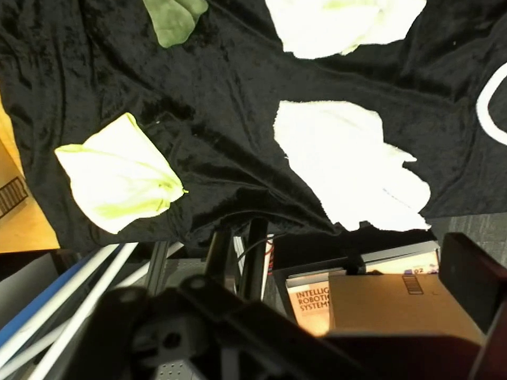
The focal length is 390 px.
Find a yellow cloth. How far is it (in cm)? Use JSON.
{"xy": [127, 185], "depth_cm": 59.7}
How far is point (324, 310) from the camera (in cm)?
118.3
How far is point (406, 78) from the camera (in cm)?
53.6
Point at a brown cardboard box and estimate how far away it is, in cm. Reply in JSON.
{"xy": [387, 304], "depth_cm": 100.6}
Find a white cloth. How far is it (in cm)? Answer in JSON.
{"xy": [328, 135], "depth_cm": 55.3}
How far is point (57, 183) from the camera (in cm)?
64.0
